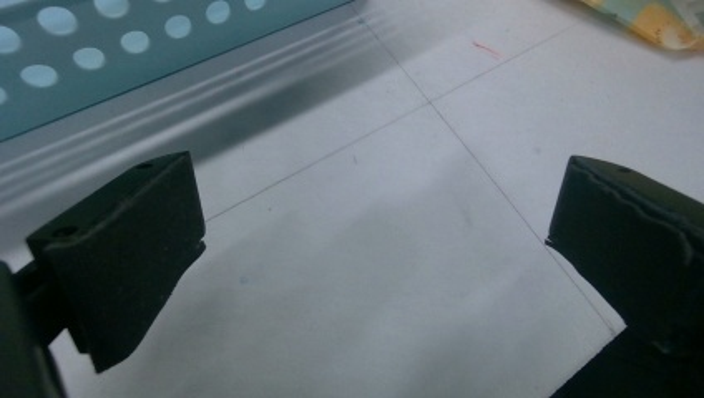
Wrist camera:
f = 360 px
How far does the camera sit from the basket wall at (125,50), in inches?
=> 4.8
Which is farther from the spot the photo was taken from, the spot at (581,128) or the spot at (517,325)?
=> spot at (581,128)
Am I right that the spot at (344,100) is closer to the camera than the spot at (304,364), or not? Yes or no?
=> no
Out of the spot at (73,148) and the spot at (462,83), which one is the farther away?
=> spot at (462,83)
Looking at this photo, what's the depth of the spot at (143,128), in inches?
=> 5.4
So how far is the basket wall at (125,50) from the spot at (581,128), in inches?
=> 7.2
